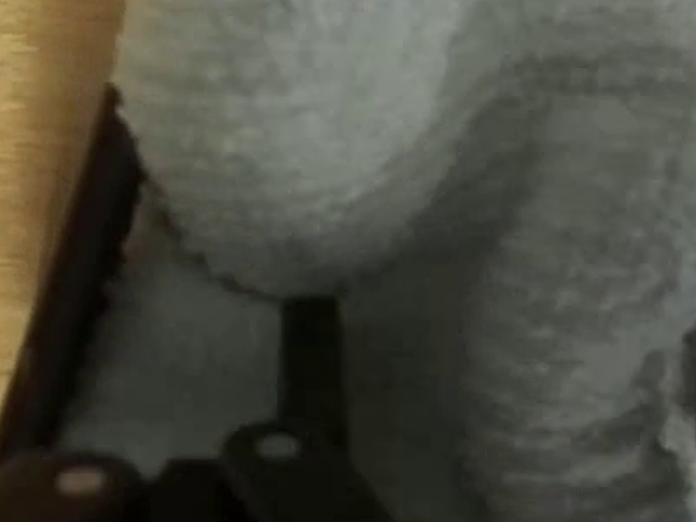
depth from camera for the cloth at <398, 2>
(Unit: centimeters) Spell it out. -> fourteen centimetres
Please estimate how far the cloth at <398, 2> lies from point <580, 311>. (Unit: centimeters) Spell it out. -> four centimetres
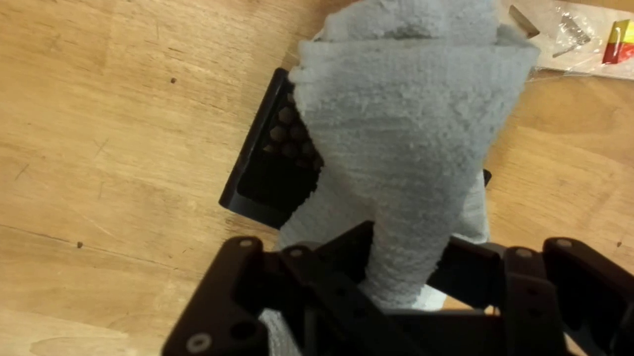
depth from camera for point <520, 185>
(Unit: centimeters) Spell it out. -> thirty-six centimetres
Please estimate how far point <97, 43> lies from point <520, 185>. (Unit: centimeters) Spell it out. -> thirty-nine centimetres
